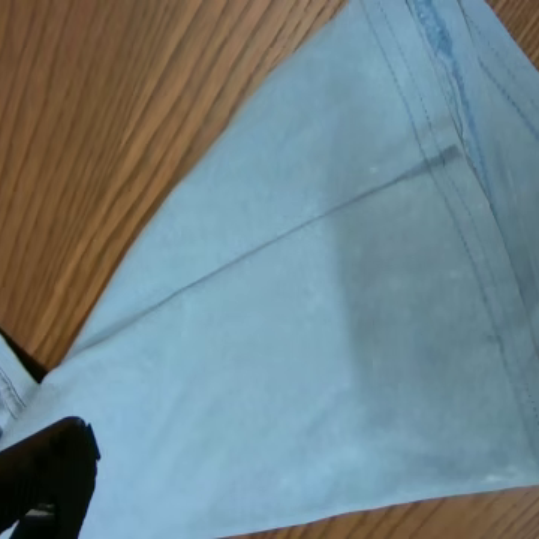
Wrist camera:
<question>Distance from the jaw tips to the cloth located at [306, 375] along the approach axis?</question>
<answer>13.1 centimeters</answer>
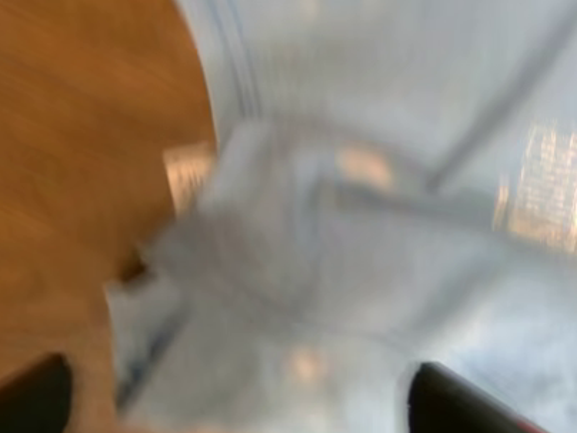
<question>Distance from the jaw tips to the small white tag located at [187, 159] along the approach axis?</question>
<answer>12.3 centimeters</answer>
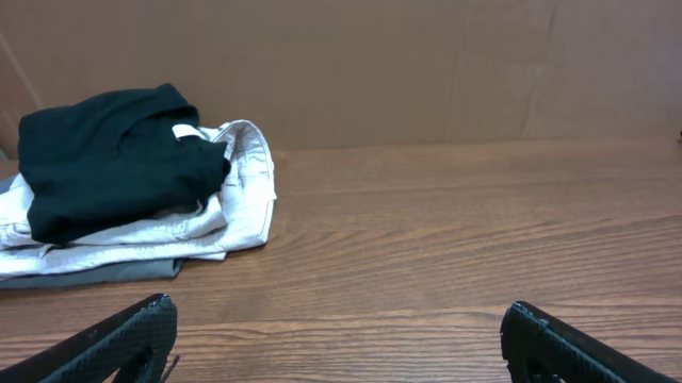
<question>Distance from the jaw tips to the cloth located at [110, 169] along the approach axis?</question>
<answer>25.2 centimeters</answer>
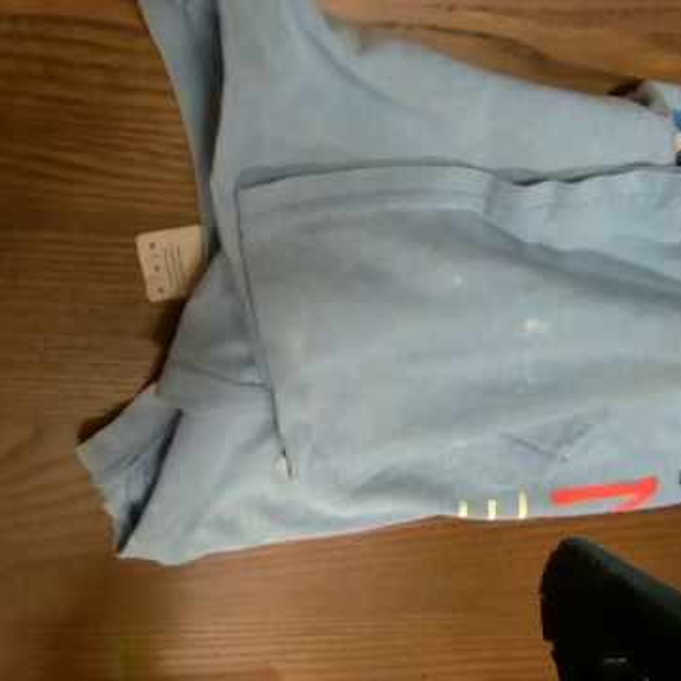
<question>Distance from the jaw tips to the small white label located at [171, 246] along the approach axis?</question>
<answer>14.4 centimeters</answer>
